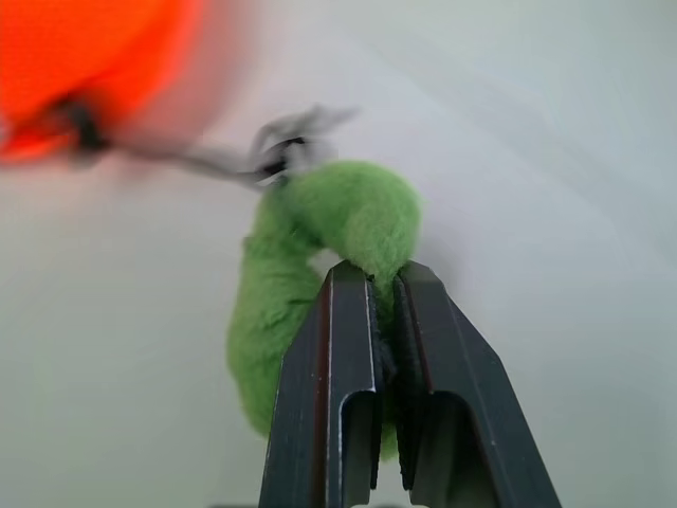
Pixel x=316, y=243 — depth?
about 97mm
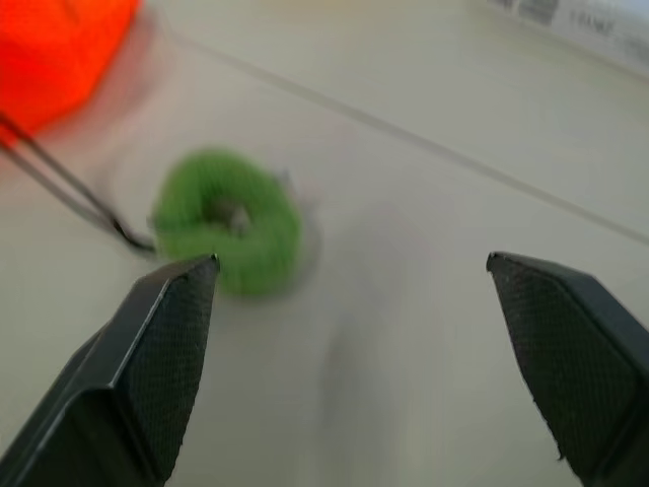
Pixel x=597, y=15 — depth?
about 281mm
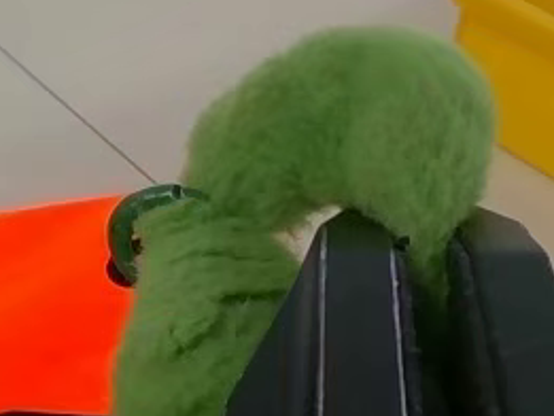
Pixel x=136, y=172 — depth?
about 374mm
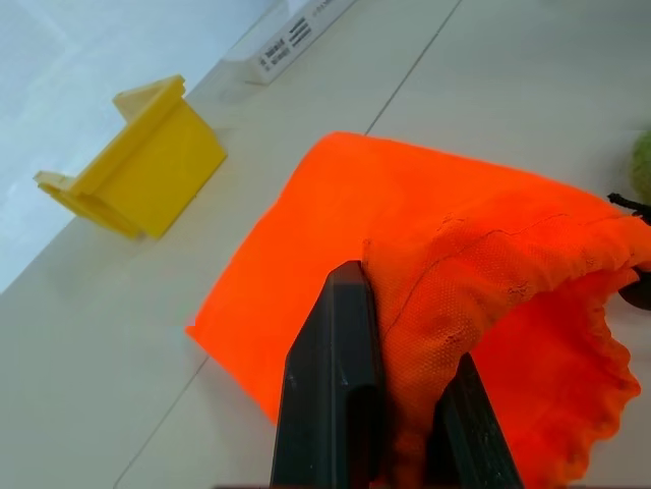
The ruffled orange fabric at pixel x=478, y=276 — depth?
about 63mm
